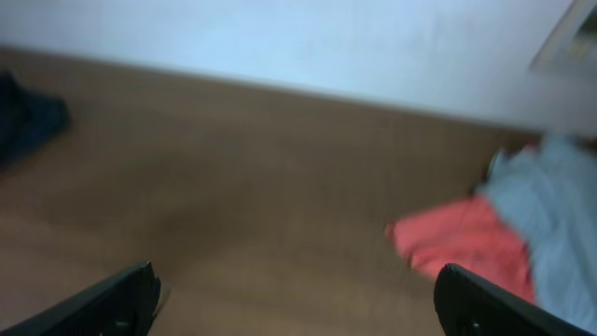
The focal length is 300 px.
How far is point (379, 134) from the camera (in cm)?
60.3
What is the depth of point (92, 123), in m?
0.575
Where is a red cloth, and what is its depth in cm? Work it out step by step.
Pixel: (459, 234)
Opposite edges: (396, 223), (528, 255)
Span in pixels = √((528 - 396)² + (255 - 223)²) = 136 px
Physical span ≈ 18.9 cm
Depth = focal length × physical span / span in pixels = 300 × 18.9 / 136 = 41.7 cm
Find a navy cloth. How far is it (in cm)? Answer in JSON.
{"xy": [34, 113], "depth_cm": 53.5}
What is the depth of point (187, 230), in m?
0.435
